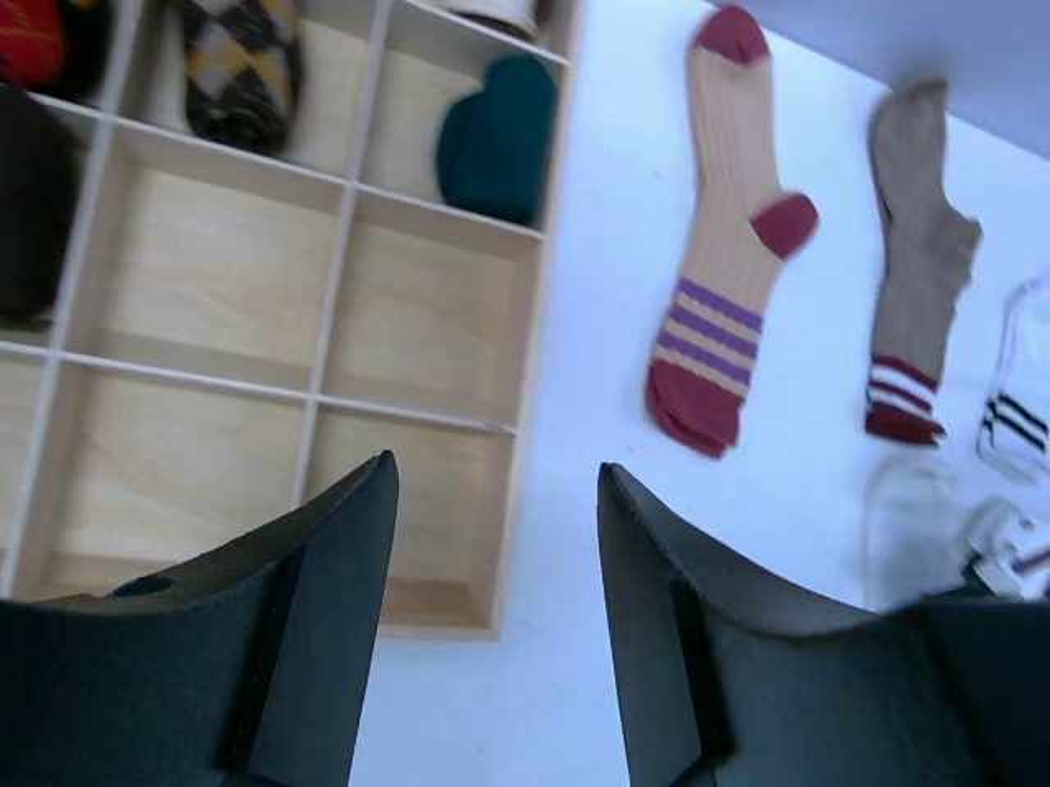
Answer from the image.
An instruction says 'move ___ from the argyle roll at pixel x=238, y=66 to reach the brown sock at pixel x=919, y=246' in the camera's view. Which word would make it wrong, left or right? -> left
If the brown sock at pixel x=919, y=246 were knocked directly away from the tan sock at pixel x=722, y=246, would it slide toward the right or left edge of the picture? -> right
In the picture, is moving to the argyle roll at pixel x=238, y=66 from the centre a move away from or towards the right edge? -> away from
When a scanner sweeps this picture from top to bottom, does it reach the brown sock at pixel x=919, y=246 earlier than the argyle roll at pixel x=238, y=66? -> no
